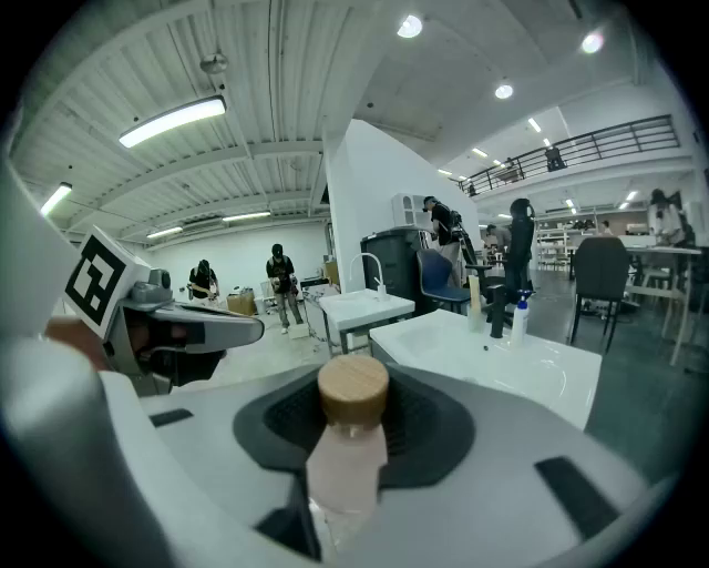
[INFO] the spot at pixel column 472, row 216 depth (from camera): 3.6 m.
[INFO] farther of the spot at pixel column 371, row 291 and the spot at pixel column 443, row 193: The spot at pixel column 443, row 193.
[INFO] round wooden cap pixel: column 352, row 386
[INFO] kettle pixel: Kettle not visible.
